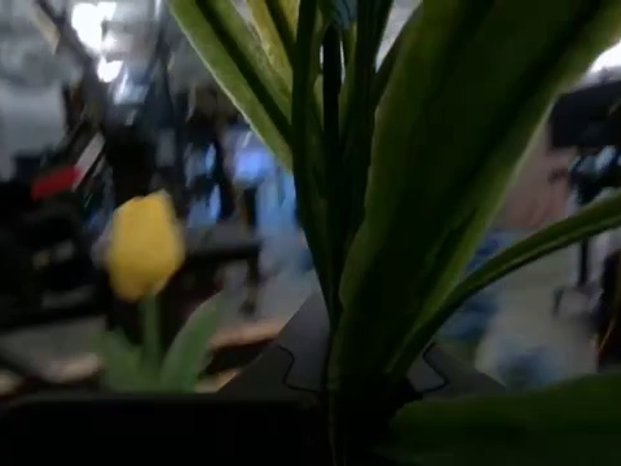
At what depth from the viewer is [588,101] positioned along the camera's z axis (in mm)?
2385

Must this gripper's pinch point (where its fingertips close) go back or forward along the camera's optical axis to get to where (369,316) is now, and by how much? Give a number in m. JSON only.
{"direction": "back", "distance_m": 0.034}

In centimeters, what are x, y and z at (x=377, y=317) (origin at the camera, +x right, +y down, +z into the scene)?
(1.2, 1.5, 7.5)

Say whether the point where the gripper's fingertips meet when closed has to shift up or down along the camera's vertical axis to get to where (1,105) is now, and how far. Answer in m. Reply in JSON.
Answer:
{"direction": "up", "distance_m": 1.180}

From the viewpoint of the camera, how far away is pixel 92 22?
350.8 cm

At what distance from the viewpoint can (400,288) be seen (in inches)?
2.89

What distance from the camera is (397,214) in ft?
0.234

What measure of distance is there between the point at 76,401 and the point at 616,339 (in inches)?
96.18

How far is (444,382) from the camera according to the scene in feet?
0.200

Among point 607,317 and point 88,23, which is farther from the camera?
point 88,23

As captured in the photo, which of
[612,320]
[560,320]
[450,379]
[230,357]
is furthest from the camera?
[560,320]

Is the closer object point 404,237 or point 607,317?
point 404,237

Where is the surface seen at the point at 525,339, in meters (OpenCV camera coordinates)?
(1.230, 0.610, 2.404)

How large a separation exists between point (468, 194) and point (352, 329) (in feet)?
0.100

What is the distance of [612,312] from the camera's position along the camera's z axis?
6.436 ft

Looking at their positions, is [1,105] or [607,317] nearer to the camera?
[607,317]

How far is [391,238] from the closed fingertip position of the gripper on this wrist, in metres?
0.042

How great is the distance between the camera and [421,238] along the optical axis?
71mm

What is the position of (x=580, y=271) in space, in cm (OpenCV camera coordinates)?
(187.5, 26.6, 292.9)

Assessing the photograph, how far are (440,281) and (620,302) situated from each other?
233.8cm

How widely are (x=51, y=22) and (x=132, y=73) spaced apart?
2.589 feet

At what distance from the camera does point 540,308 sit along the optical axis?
279.7cm

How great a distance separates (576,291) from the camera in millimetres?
2769

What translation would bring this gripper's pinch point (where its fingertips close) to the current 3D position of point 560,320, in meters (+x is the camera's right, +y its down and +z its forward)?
(1.536, 0.521, 2.490)

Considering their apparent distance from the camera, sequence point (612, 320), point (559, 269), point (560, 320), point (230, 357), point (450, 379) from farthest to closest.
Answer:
point (559, 269), point (560, 320), point (612, 320), point (230, 357), point (450, 379)

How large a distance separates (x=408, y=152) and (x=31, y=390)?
722mm

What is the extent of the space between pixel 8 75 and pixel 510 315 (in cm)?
454.3
